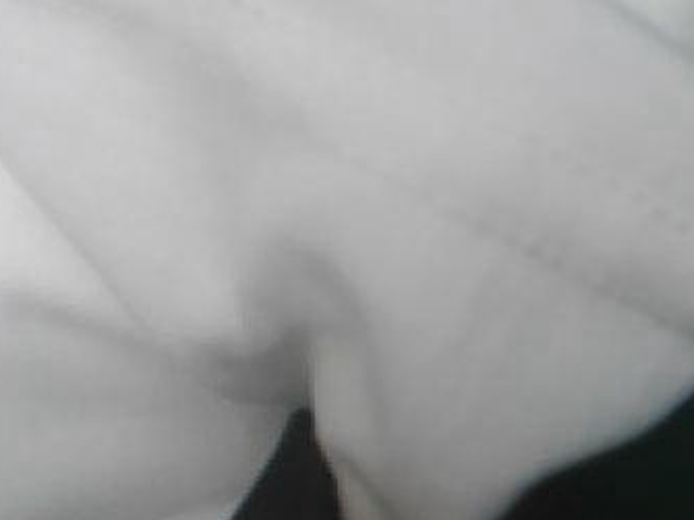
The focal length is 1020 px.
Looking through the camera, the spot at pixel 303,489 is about 99 millimeters away.
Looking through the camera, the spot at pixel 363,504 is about 105 millimeters away.
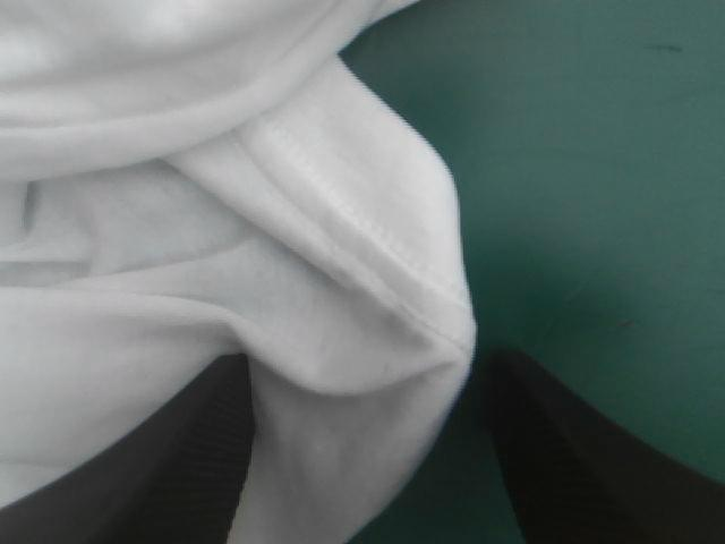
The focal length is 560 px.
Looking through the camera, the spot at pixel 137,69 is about 104 millimeters away.
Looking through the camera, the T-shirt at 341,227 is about 110 millimeters away.
